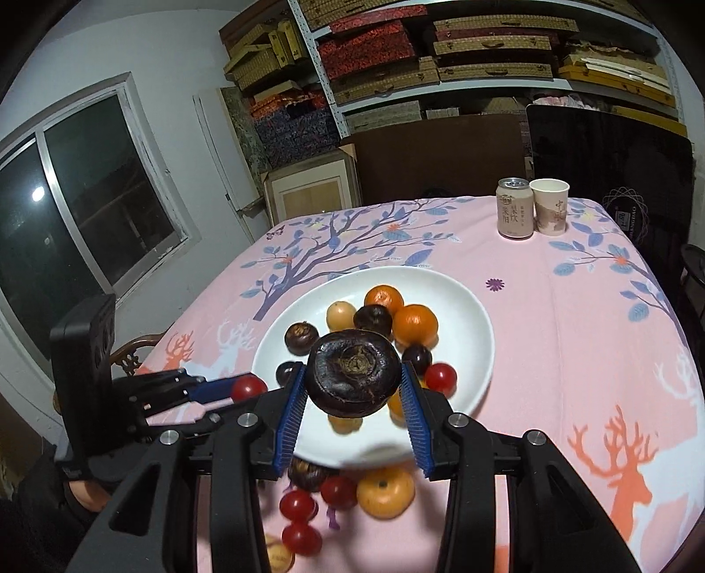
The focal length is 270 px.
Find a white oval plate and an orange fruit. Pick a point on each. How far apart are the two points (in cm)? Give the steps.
White oval plate: at (466, 337), depth ≈ 25.9 cm
Orange fruit: at (414, 325), depth ≈ 25.7 cm
Offset in the image plane ≈ 5.8 cm
Depth offset = 25.9 - 25.7 = 0.2 cm
Straight-line distance = sqrt(offset in the image plane^2 + depth offset^2) = sqrt(5.8^2 + 0.2^2) = 5.8 cm
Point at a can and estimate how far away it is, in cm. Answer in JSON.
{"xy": [515, 195], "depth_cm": 34.0}
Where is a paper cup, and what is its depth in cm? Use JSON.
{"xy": [549, 191], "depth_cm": 31.0}
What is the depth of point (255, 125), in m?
1.427
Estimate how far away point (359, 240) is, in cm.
52.5
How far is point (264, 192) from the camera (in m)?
1.593
